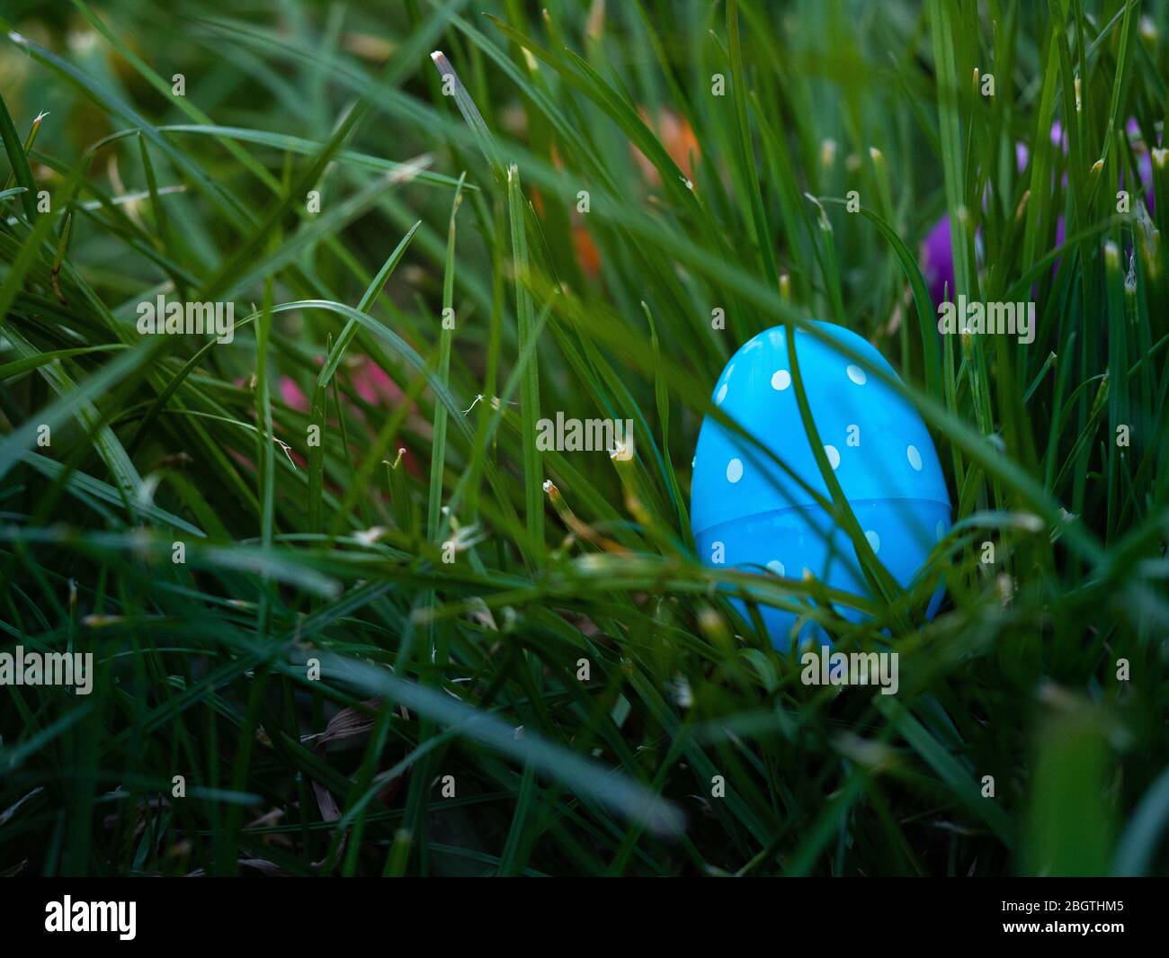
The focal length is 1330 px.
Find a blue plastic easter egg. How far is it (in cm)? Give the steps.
Pixel: (853, 451)
Edges: (771, 329), (858, 619)
Size in pixels = sqrt((858 - 771)^2 + (619 - 329)^2) = 303 px
Physical size: about 5.0 cm
Distance = focal length * physical size / size in pixels = 1330 * 5.0 / 303 = 21.9 cm
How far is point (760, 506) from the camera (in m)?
0.217
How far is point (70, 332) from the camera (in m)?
0.237
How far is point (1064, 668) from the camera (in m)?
0.198
